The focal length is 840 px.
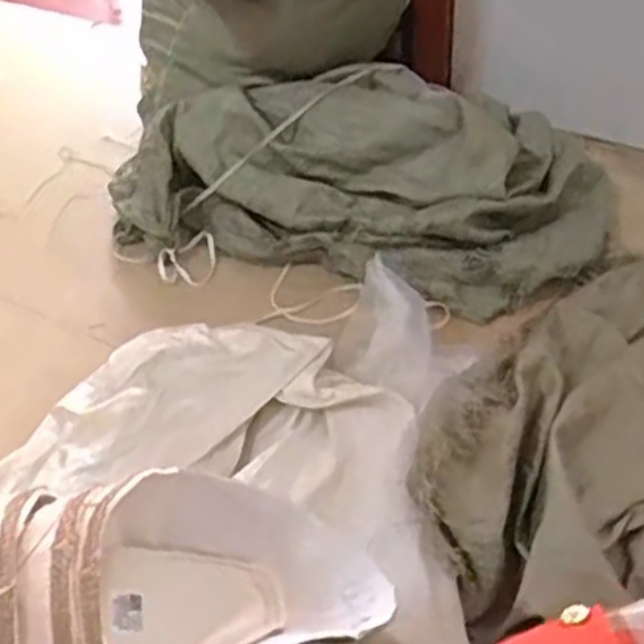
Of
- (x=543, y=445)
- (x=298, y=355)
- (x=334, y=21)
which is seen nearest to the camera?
(x=543, y=445)

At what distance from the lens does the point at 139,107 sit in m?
1.529

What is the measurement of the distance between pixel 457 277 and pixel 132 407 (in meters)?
0.492

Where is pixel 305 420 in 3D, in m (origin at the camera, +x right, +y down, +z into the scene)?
(-0.019, 0.113, 0.975)

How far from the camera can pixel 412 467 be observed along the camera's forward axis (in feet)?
2.941

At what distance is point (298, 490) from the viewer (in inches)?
35.83

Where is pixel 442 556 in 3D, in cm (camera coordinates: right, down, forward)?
(12.0, 23.3, 84.6)

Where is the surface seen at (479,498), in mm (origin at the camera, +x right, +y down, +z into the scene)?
(160, 178, 859)

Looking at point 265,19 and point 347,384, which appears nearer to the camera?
point 347,384

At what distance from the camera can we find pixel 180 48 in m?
1.425

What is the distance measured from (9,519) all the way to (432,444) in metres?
0.503

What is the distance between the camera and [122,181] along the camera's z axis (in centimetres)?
133.4

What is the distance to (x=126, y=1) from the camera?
2442 millimetres

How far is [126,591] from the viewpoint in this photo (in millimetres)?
526

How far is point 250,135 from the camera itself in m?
1.269

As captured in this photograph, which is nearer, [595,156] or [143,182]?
[143,182]

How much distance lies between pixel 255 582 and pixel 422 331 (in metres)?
0.559

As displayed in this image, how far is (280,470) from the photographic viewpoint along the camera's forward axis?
3.068 feet

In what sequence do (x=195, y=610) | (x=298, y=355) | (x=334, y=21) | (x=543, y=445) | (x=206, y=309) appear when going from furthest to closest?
(x=334, y=21), (x=206, y=309), (x=298, y=355), (x=543, y=445), (x=195, y=610)

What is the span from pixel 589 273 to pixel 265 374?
19.78 inches

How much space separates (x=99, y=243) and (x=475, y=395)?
673 millimetres

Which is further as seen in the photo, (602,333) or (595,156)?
(595,156)

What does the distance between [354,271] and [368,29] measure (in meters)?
0.476
